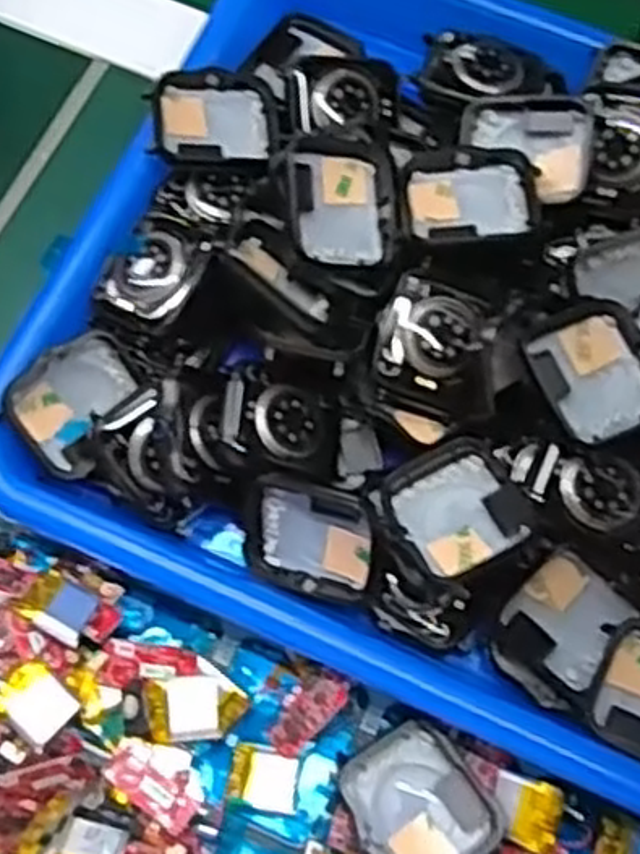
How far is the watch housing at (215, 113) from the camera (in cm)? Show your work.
Endpoints: (152, 118), (278, 118)
Actual size ≈ 4.3 cm
Apparent size = 278 − 152 = 126 px
Focal length ≈ 1040 px
Distance = focal length × actual size ÷ apparent size = 1040 × 4.3 ÷ 126 = 35.5 cm
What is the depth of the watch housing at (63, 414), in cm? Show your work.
Endpoints: (27, 443), (129, 366)
Actual size ≈ 4.0 cm
Apparent size = √((129 − 27)² + (443 − 366)²) = 128 px
Distance = focal length × actual size ÷ apparent size = 1040 × 4.0 ÷ 128 = 32.5 cm
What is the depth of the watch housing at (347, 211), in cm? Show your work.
Endpoints: (340, 138), (340, 270)
Actual size ≈ 4.2 cm
Apparent size = 270 − 138 = 132 px
Distance = focal length × actual size ÷ apparent size = 1040 × 4.2 ÷ 132 = 33.1 cm
